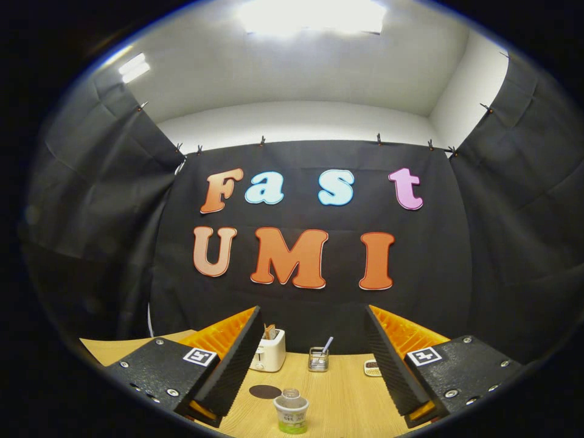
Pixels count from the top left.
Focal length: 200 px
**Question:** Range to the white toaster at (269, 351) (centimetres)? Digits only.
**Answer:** 51.6

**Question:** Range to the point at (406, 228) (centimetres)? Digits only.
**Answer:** 85.7

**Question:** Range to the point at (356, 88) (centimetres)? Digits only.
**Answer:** 203.9

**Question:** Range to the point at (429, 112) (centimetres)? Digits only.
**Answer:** 197.4

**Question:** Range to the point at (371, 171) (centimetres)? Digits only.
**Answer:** 107.6

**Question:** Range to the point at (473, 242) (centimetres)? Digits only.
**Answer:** 69.9

